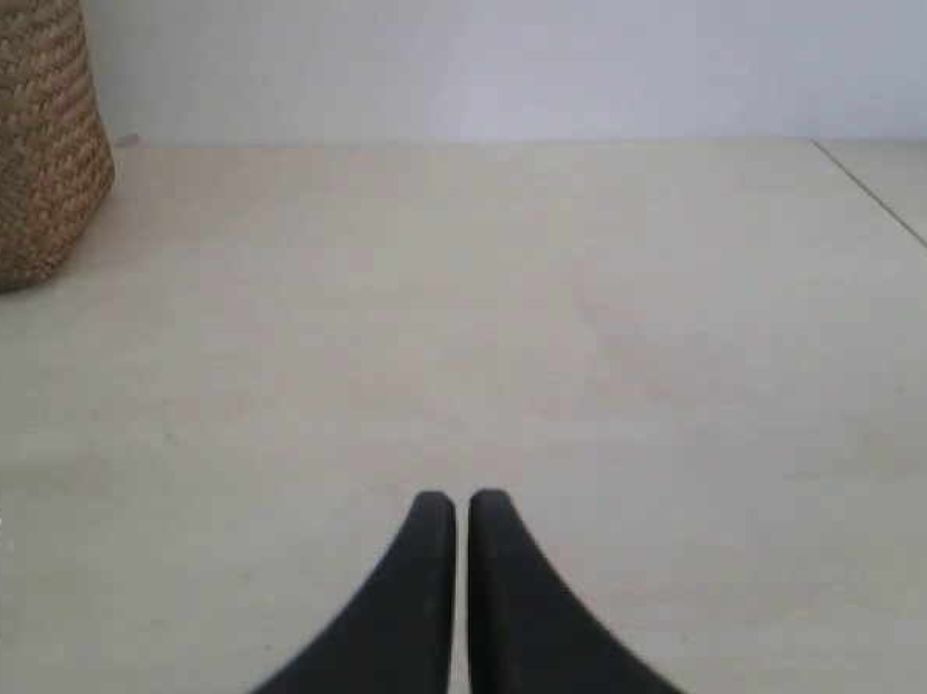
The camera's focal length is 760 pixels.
**What left/right and up/down correction puts the wicker basket seen at (44, 154) dead ahead of the jaws? (Unit: centimeters)**
24.1 left and 1.8 up

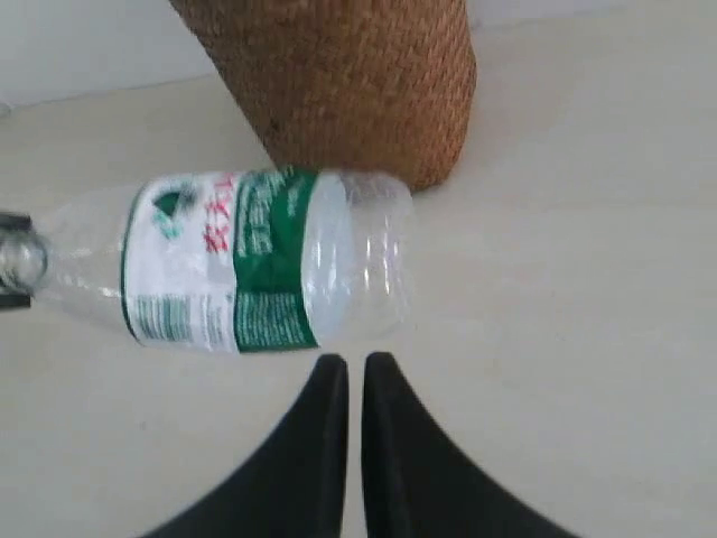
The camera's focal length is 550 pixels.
**What left/right and up/down correction puts the wicker basket seen at (360, 84) dead ahead of the jaws? (Unit: centimeters)**
0.7 right and 4.2 up

